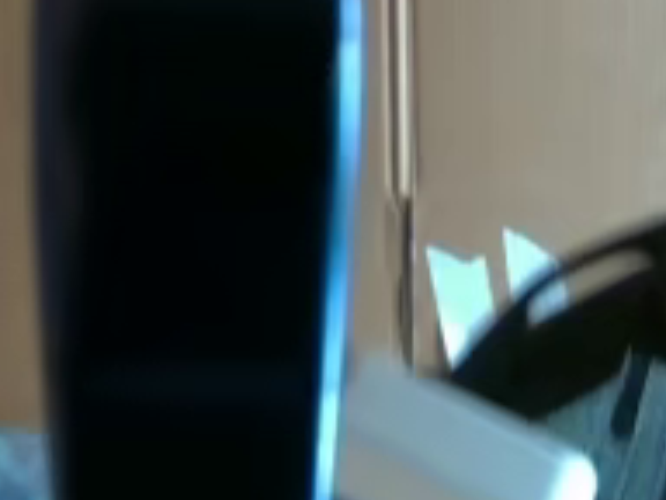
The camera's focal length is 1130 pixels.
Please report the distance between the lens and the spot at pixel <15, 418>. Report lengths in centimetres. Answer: 108.3 centimetres
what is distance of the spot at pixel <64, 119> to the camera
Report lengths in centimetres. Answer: 4.8 centimetres
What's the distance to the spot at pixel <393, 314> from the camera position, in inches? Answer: 41.7 inches
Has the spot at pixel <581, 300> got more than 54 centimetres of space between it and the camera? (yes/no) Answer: no
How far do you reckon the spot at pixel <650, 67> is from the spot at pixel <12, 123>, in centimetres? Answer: 55.6 centimetres
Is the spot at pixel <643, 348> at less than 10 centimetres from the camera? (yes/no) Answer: no
